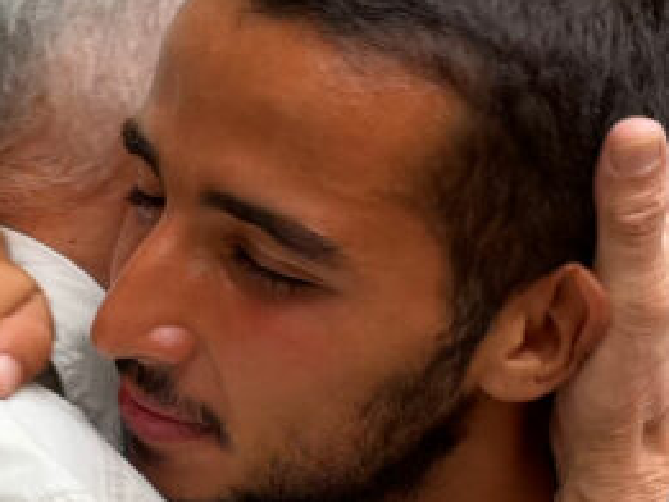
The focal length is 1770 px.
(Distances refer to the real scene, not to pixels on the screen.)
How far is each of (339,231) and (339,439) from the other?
7.6 inches

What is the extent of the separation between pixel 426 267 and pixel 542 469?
35 centimetres

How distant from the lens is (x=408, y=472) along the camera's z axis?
1552 mm

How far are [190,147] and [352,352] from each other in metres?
0.21

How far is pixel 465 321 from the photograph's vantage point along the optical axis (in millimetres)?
1468

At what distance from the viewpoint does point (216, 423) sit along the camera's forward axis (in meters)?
1.44

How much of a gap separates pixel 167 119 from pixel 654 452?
496 mm

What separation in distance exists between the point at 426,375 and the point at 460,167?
0.18 metres

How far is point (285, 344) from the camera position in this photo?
4.62 feet

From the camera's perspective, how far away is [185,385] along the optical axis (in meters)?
1.44

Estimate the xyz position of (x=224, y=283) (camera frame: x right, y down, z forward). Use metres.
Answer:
(-0.09, 0.03, 1.40)

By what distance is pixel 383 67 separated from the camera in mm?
1374

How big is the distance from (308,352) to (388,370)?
0.08m

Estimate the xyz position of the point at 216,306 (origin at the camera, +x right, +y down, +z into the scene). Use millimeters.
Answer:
(-94, 44, 1403)

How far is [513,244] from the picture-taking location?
1460 millimetres

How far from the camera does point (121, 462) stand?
139 cm

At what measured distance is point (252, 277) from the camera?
140cm

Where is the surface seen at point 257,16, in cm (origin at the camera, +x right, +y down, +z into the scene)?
(-6, -19, 140)
